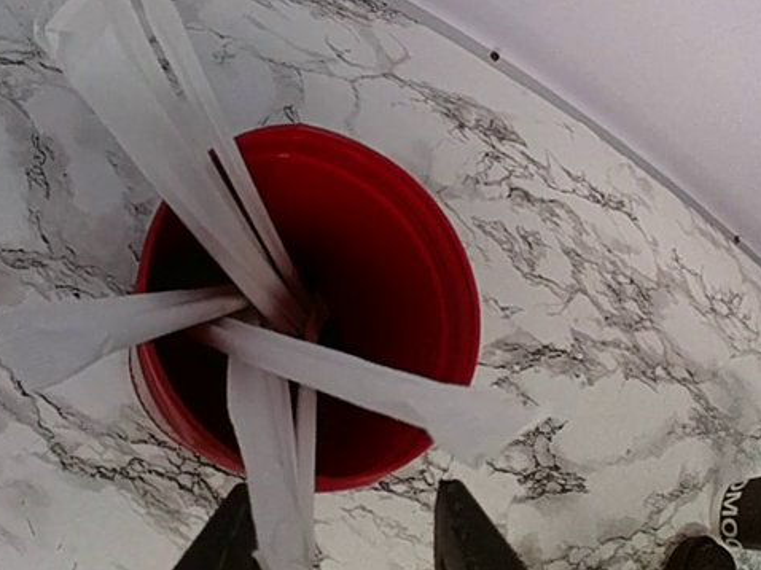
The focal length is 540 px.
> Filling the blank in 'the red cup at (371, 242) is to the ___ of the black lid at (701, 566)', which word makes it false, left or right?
right
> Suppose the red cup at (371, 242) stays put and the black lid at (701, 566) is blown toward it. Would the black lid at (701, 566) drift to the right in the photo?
no
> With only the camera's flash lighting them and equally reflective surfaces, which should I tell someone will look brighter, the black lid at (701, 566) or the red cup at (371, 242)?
the red cup
